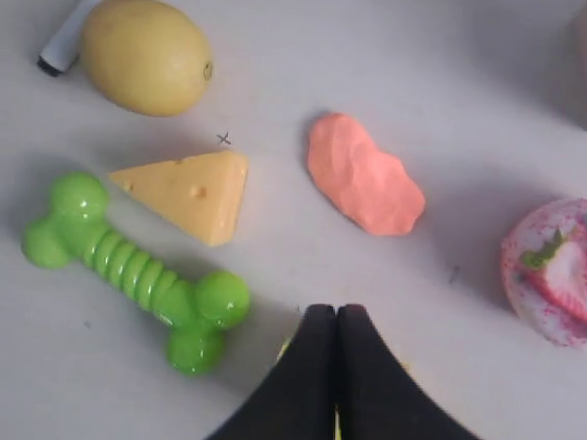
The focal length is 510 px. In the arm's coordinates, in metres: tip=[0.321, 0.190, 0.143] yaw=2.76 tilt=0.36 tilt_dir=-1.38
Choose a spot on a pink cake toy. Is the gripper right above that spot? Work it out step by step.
Pink cake toy: at (584, 267)
Spot straight below the gripper: (388, 246)
Gap right in the picture ≈ 0.085 m
Gap up in the picture ≈ 0.002 m
Picture right, in the arm's axes = (cos(yaw), sin(yaw)) = (cos(2.76), sin(2.76)) = (-0.928, 0.372)
Picture up, in the arm's axes = (-sin(yaw), cos(yaw)) = (-0.372, -0.928)
Move = gap right × picture right + gap up × picture up = 0.085 × (-0.928, 0.372) + 0.002 × (-0.372, -0.928) = (-0.080, 0.030) m
Goal = tip + move = (0.321, 0.190) + (-0.080, 0.030) = (0.241, 0.220) m
Distance to move = √((-0.080)² + 0.030²) = 0.085 m
Lined up (within 0.02 m)? 0.085 ≥ 0.02, so no
